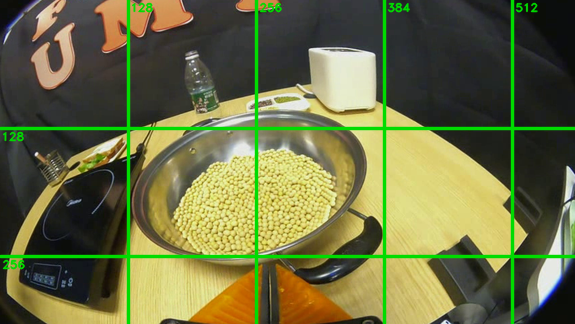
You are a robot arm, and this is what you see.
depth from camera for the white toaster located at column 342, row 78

Approx. 0.434 meters

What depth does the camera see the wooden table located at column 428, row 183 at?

Approx. 0.262 meters

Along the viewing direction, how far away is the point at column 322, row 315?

Approx. 0.076 meters

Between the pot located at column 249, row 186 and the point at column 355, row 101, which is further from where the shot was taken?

The point at column 355, row 101

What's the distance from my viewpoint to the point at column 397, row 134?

Approx. 0.384 meters

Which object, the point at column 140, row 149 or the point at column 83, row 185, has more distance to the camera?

The point at column 140, row 149

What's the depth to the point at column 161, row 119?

Approx. 0.723 meters

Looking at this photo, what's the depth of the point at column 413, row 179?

Approx. 0.273 meters

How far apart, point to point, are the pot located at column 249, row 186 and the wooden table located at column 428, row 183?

Approx. 0.255 meters

